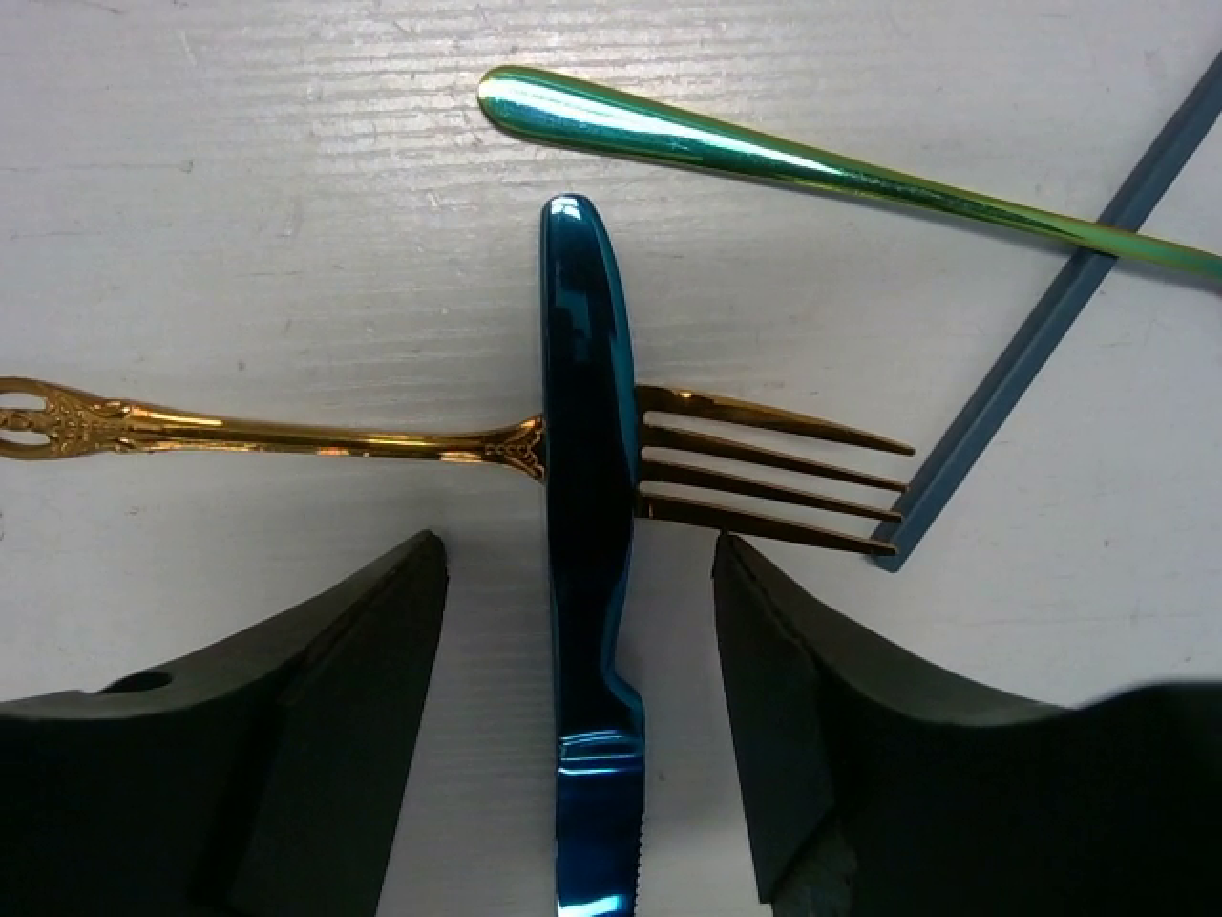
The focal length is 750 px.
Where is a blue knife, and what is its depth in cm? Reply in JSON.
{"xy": [592, 457], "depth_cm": 14.3}
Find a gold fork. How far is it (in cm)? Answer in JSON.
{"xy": [73, 425], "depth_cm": 13.8}
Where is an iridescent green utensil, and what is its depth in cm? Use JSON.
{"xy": [531, 104], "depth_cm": 12.8}
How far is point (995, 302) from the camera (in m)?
0.146
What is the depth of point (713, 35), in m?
0.130
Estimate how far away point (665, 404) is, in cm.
14.5
